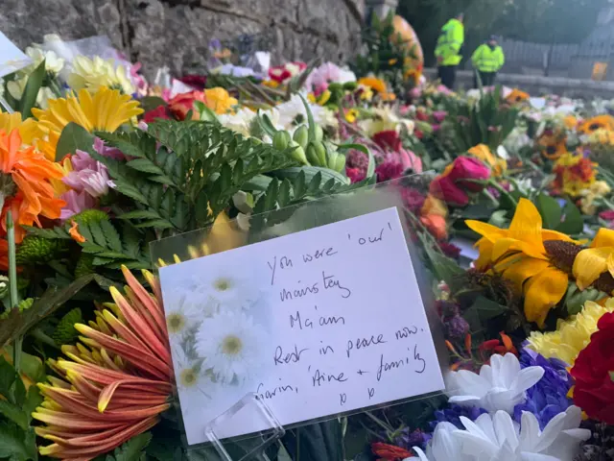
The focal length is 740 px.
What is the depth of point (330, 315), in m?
0.324
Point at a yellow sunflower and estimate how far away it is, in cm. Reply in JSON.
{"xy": [528, 258], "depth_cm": 38.9}
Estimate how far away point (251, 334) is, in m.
0.325
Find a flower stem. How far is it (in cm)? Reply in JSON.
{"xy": [12, 286], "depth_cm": 34.4}
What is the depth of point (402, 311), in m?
0.319
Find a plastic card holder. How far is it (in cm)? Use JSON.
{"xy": [361, 315], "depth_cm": 32.2}
